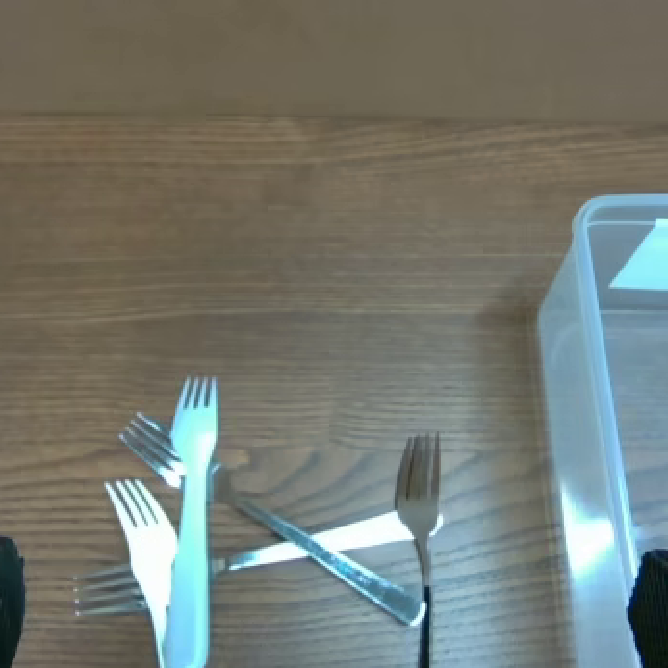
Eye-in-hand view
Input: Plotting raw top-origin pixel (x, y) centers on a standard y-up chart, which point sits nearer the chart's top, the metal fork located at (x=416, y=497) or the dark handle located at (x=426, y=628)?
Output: The dark handle.
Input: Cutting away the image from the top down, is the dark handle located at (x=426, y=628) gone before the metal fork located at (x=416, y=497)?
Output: No.
